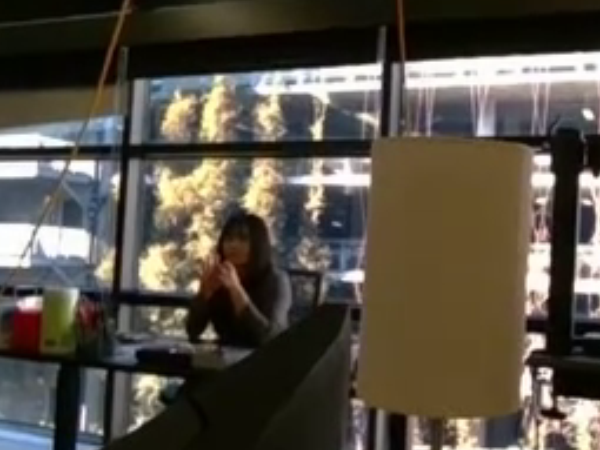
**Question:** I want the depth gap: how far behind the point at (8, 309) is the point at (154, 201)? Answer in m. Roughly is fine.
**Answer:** The point at (154, 201) is farther by 1.5 m.

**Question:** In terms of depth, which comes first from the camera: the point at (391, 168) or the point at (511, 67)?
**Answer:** The point at (391, 168), by the look of it.

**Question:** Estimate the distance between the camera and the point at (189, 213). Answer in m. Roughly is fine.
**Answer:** Estimated at 4.2 m.

